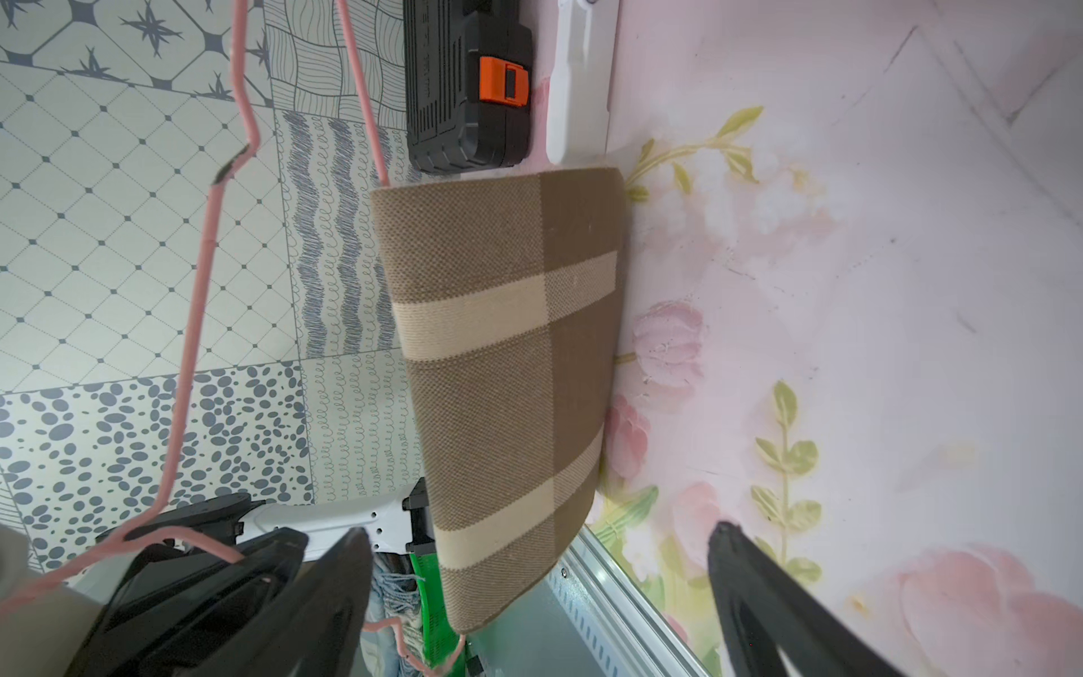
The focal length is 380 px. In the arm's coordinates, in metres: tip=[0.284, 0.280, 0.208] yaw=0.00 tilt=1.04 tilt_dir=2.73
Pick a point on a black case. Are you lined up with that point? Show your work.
Black case: at (464, 135)
Where the gripper would land if lowered straight down: (854, 416)
Error right in the image ≈ -0.326 m
Error up in the image ≈ 0.213 m
Image right, in the arm's axes = (cos(yaw), sin(yaw)) = (cos(0.00), sin(0.00)) = (1.000, 0.000)
Image up, in the arm's axes = (-sin(yaw), cos(yaw)) = (0.000, 1.000)
Move = error right × image right + error up × image up = -0.326 × (1.000, 0.000) + 0.213 × (0.000, 1.000) = (-0.326, 0.213) m
New position = tip + move = (0.284, 0.280) + (-0.326, 0.213) = (-0.042, 0.493) m
Length of the move = √((-0.326)² + 0.213²) = 0.389 m
Lined up (within 0.02 m)? 0.389 ≥ 0.02, so no
